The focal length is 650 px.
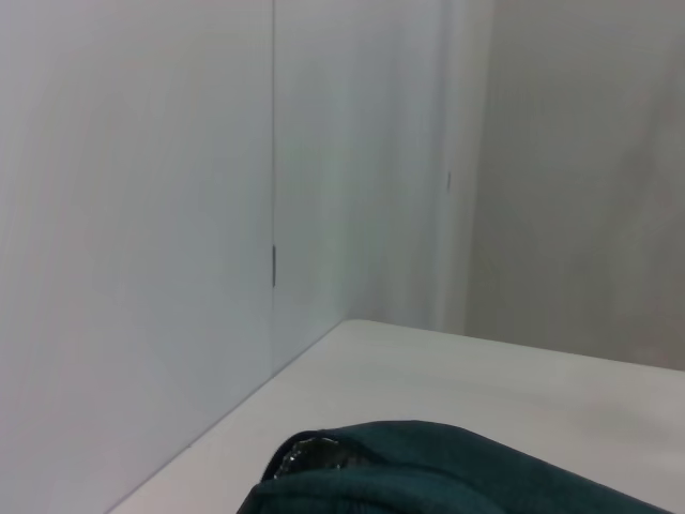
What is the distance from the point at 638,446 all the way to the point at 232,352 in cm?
38.4

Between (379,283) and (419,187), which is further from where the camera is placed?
(419,187)

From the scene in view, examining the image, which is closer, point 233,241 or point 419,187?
point 233,241

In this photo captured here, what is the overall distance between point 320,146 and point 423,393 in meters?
0.291

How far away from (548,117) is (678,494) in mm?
1203

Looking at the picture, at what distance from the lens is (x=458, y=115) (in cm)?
134.5

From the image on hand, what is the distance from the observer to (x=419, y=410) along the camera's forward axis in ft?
2.141

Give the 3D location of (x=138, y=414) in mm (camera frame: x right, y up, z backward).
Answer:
(-147, -116, -492)

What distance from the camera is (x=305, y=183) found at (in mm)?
703

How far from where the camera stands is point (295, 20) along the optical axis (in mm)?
633

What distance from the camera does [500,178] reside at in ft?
5.440

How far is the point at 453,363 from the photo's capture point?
0.770 meters

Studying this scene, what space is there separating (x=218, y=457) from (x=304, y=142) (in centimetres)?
32.6

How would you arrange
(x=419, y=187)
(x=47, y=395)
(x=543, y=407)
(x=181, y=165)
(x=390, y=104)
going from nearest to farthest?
1. (x=47, y=395)
2. (x=181, y=165)
3. (x=543, y=407)
4. (x=390, y=104)
5. (x=419, y=187)

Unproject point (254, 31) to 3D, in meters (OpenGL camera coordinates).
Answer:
(-0.070, 0.197, -0.565)

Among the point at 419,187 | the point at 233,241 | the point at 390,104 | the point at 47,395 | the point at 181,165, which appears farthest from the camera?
the point at 419,187

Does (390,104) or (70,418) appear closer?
(70,418)

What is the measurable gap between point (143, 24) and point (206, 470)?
0.344m

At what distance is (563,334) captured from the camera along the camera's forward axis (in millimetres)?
1676

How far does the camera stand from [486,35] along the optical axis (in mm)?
1507

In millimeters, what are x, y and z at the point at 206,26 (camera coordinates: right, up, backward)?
(-99, 178, -500)

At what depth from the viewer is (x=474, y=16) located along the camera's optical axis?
1.358m

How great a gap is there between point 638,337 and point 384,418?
1.192m
